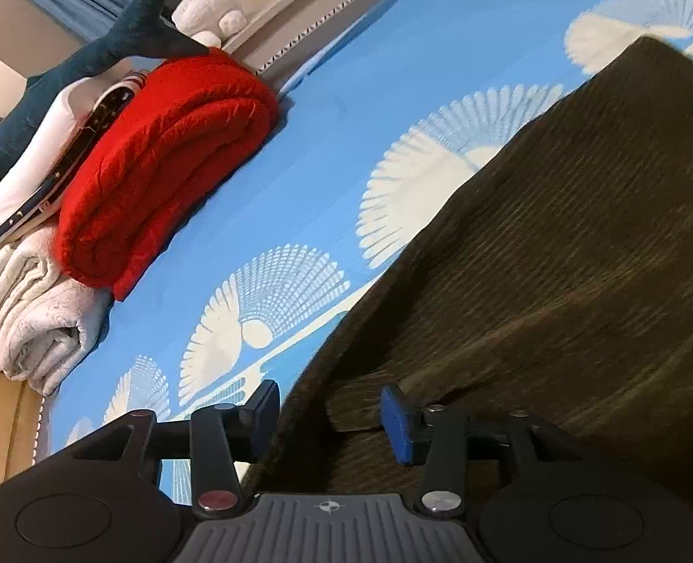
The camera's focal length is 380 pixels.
Pixel (x=461, y=143) lies at roughly 345 mm from the camera.
The vector from pixel (x=159, y=50) to pixel (x=623, y=430) has a length of 936 mm.
Looking at pixel (x=330, y=41) and pixel (x=623, y=430), the one further back is pixel (x=330, y=41).
Depth comparison of pixel (x=268, y=45) and pixel (x=102, y=60): the farther is pixel (x=268, y=45).
The z-distance from the camera to pixel (x=159, y=50) is 641 mm.
From pixel (x=653, y=292) to pixel (x=330, y=41) it is 855 mm.
